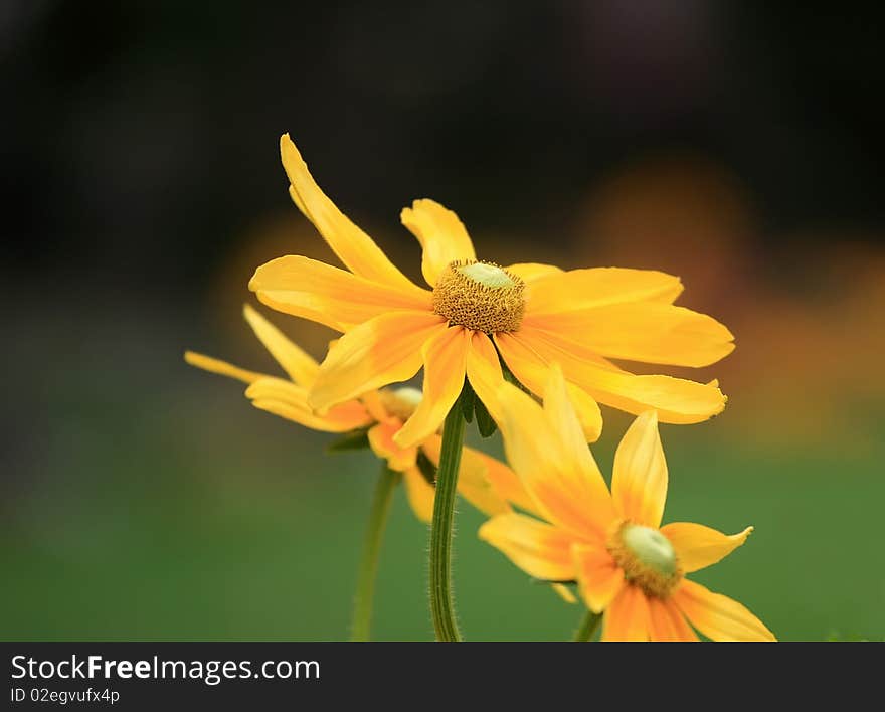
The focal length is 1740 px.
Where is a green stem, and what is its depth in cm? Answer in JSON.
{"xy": [445, 527], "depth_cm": 33.4}
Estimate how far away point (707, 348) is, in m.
0.372
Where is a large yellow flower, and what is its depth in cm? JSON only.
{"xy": [487, 320], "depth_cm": 37.6}
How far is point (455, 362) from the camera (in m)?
0.361
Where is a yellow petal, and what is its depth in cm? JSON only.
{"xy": [632, 385], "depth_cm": 36.2}
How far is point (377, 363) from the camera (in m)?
0.354
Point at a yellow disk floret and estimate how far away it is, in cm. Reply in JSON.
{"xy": [480, 297], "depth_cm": 37.7}
